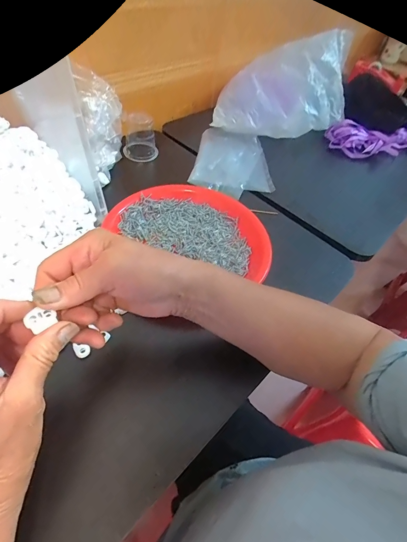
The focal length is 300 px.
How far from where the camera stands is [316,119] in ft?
2.058

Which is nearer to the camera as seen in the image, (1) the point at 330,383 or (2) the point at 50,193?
(1) the point at 330,383

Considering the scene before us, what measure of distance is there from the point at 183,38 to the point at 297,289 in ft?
1.897

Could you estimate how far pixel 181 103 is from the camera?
0.655 metres

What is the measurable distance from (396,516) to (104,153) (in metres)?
0.536

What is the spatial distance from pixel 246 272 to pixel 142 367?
182 millimetres

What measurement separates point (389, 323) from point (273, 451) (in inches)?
44.86

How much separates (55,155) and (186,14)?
0.440 metres

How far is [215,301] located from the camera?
0.905 feet

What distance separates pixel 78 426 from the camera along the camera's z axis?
32.3 cm

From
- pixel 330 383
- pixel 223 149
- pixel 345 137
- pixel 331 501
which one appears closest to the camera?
pixel 331 501

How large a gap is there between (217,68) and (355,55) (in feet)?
2.704

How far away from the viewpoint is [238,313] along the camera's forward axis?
280mm

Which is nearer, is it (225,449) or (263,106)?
(225,449)

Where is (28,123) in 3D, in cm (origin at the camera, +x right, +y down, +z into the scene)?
(-24.6, -20.8, 42.7)

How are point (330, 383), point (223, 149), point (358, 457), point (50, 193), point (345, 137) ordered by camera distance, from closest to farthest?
1. point (358, 457)
2. point (330, 383)
3. point (50, 193)
4. point (223, 149)
5. point (345, 137)

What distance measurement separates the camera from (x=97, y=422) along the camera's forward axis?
0.333 meters

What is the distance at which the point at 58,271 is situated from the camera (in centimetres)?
24.1

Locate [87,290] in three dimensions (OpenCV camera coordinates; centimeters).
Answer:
(-8.8, 1.5, 23.0)

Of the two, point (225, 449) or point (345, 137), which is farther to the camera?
point (345, 137)

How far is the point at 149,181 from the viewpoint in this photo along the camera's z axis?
0.591 metres

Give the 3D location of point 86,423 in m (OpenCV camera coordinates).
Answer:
(-0.127, 0.164, 0.328)

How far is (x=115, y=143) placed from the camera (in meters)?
0.506
